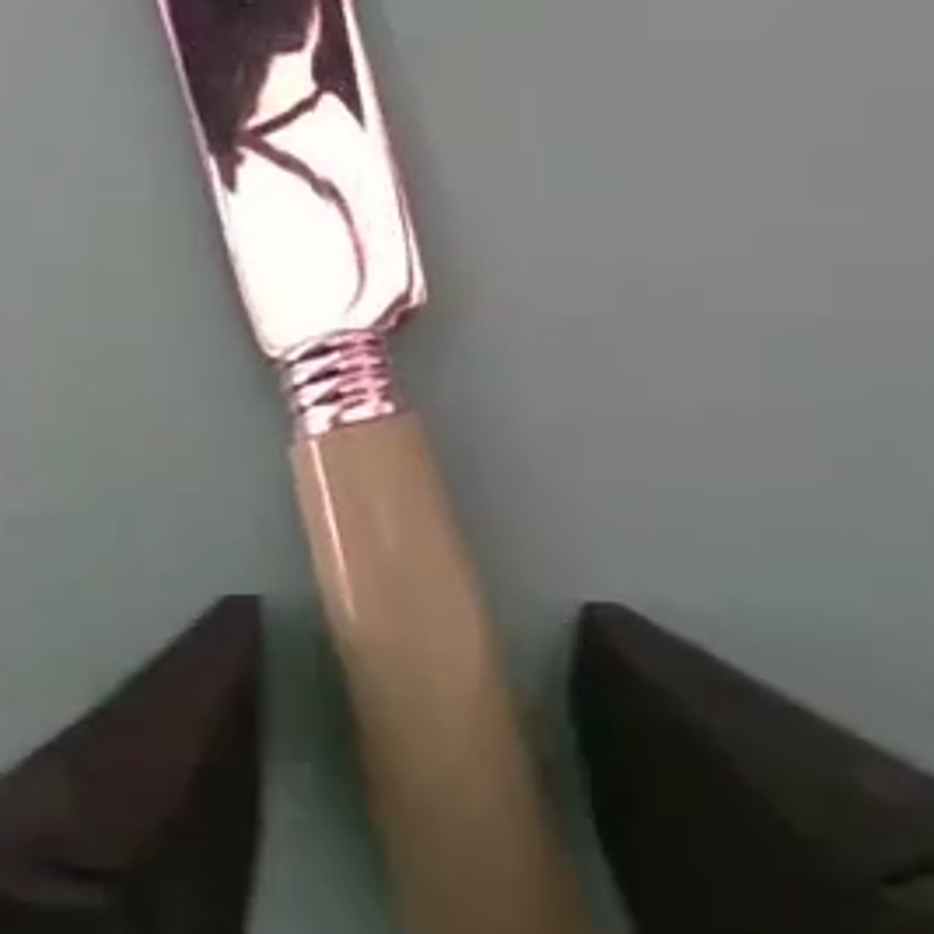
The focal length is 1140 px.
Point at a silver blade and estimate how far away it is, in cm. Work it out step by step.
Position in the image: (292, 127)
Opposite edges: (188, 93), (360, 47)
Apparent span = sqrt((360 - 188)**2 + (93 - 47)**2) = 178 px
Physical span ~ 1.7 cm
Depth = focal length * physical span / apparent span = 1140 * 1.7 / 178 = 10.9 cm
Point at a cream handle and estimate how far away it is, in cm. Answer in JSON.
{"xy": [414, 722], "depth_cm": 9.9}
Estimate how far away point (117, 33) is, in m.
0.110
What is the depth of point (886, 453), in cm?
10.4
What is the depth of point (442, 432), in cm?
10.6
